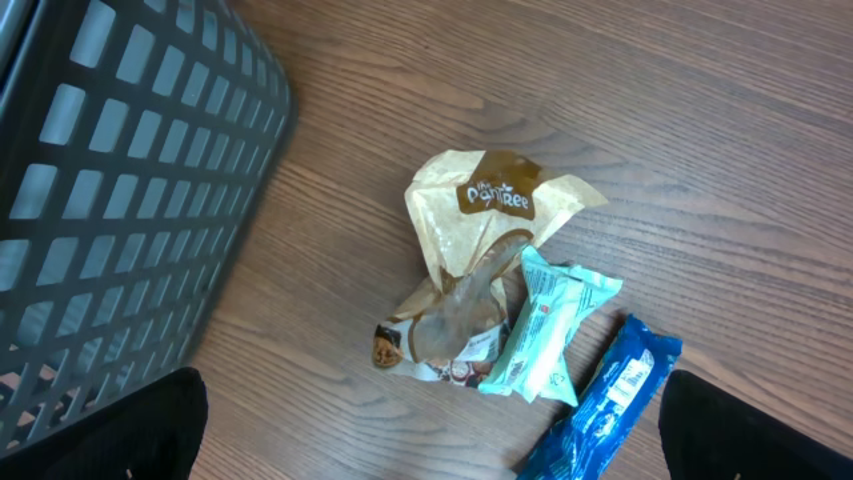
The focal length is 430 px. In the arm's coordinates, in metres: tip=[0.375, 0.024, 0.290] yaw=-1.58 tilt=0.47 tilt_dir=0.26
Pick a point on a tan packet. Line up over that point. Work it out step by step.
Tan packet: at (487, 200)
Where the gripper would land: (467, 287)
Error right in the image ≈ 0.012 m
Error up in the image ≈ 0.063 m
Image right, in the arm's axes = (cos(yaw), sin(yaw)) = (cos(-1.58), sin(-1.58)) = (-0.009, -1.000)
Image up, in the arm's axes = (-sin(yaw), cos(yaw)) = (1.000, -0.009)
Move = error right × image right + error up × image up = 0.012 × (-0.009, -1.000) + 0.063 × (1.000, -0.009) = (0.063, -0.013) m
Target = tip + move = (0.375, 0.024) + (0.063, -0.013) = (0.438, 0.011) m
Length of the move = √(0.063² + (-0.013)²) = 0.064 m
Lined up already (within 0.02 m)? 0.064 ≥ 0.02, so no
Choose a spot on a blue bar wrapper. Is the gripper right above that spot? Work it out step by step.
Blue bar wrapper: at (573, 455)
Where the gripper would land: (467, 287)
Error right in the image ≈ 0.082 m
Error up in the image ≈ -0.134 m
Image right, in the arm's axes = (cos(yaw), sin(yaw)) = (cos(-1.58), sin(-1.58)) = (-0.009, -1.000)
Image up, in the arm's axes = (-sin(yaw), cos(yaw)) = (1.000, -0.009)
Move = error right × image right + error up × image up = 0.082 × (-0.009, -1.000) + (-0.134) × (1.000, -0.009) = (-0.135, -0.081) m
Target = tip + move = (0.375, 0.024) + (-0.135, -0.081) = (0.240, -0.057) m
Length of the move = √((-0.135)² + (-0.081)²) = 0.157 m
Lined up (within 0.02 m)? 0.157 ≥ 0.02, so no
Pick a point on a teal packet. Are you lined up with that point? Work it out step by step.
Teal packet: at (569, 291)
Where the gripper would land: (467, 287)
Error right in the image ≈ 0.077 m
Error up in the image ≈ -0.004 m
Image right, in the arm's axes = (cos(yaw), sin(yaw)) = (cos(-1.58), sin(-1.58)) = (-0.009, -1.000)
Image up, in the arm's axes = (-sin(yaw), cos(yaw)) = (1.000, -0.009)
Move = error right × image right + error up × image up = 0.077 × (-0.009, -1.000) + (-0.004) × (1.000, -0.009) = (-0.005, -0.077) m
Target = tip + move = (0.375, 0.024) + (-0.005, -0.077) = (0.370, -0.053) m
Length of the move = √((-0.005)² + (-0.077)²) = 0.077 m
Lined up (within 0.02 m)? 0.077 ≥ 0.02, so no
